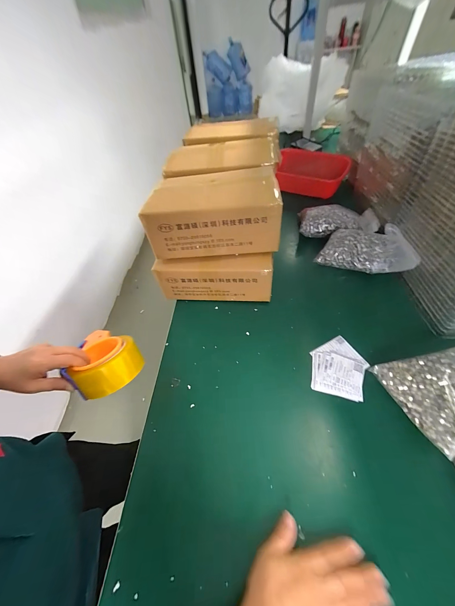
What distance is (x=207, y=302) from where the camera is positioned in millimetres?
572

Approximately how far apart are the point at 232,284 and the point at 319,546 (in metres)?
0.43

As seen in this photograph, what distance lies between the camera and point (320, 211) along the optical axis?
0.67 metres

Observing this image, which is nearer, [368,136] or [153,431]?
[153,431]

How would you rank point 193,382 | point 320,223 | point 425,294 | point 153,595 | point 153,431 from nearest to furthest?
point 153,595, point 153,431, point 193,382, point 425,294, point 320,223

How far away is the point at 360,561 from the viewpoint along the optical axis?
0.893 feet

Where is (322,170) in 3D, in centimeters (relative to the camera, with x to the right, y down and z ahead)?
(40.7, -56.4, 98.7)

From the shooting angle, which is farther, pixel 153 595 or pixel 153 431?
pixel 153 431

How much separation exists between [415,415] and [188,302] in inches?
19.20

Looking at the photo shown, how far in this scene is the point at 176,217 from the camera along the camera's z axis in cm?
43.1

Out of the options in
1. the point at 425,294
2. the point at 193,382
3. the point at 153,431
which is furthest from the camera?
the point at 425,294

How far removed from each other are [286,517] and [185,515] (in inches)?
5.84

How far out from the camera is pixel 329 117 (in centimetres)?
121.8

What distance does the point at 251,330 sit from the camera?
508 mm

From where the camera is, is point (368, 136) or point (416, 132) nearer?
point (416, 132)

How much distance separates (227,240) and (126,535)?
1.626ft

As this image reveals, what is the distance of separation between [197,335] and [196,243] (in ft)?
0.66

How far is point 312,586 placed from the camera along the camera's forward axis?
255mm

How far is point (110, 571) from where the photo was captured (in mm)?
291

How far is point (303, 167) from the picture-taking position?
993 millimetres

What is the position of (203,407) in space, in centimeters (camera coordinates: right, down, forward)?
(-4.4, 19.2, 41.5)

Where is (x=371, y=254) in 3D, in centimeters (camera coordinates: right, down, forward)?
(35.0, -11.9, 55.7)

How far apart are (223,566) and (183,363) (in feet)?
0.97
